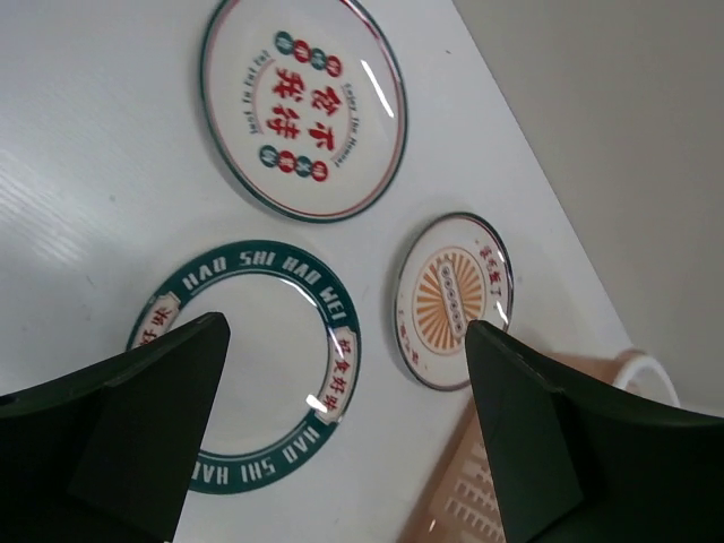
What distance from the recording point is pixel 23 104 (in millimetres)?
263

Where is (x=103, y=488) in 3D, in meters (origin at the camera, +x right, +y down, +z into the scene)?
(-0.048, 0.039, 0.081)

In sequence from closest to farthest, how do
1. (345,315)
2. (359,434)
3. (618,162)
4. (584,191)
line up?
(345,315) → (359,434) → (618,162) → (584,191)

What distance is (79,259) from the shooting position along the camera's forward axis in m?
0.286

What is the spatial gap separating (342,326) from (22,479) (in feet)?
1.117

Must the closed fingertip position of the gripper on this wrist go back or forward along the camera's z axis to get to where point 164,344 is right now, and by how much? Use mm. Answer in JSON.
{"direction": "back", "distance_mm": 37}

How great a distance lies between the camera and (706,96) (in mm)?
425

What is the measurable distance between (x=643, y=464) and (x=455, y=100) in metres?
0.496

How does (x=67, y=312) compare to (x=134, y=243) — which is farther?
(x=134, y=243)

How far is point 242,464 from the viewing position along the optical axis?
13.96 inches

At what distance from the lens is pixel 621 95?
46.8 centimetres

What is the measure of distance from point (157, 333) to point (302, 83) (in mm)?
232

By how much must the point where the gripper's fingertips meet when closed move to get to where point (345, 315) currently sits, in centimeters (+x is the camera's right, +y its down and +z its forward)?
(-0.9, 1.9, 24.9)

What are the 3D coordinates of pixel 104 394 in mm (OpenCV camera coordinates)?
(-48, 22, 81)

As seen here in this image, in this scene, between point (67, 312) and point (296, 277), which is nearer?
point (67, 312)

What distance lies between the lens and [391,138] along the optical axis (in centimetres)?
44.0

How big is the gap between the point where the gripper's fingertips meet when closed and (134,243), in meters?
0.220

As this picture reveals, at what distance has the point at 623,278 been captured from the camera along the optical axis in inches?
27.85

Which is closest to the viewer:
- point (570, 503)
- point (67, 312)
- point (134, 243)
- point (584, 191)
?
point (570, 503)

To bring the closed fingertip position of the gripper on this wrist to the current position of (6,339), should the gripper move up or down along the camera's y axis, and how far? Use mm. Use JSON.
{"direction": "down", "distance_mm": 22}

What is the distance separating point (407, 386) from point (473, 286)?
144 millimetres

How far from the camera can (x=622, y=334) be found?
81.4 centimetres

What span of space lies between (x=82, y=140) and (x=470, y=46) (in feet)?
1.361

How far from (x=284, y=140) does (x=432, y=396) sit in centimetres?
31.9

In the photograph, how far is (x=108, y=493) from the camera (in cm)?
8.3

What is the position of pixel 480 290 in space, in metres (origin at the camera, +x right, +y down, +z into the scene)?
(0.143, 0.018, 0.539)

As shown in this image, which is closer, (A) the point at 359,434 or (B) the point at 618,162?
(A) the point at 359,434
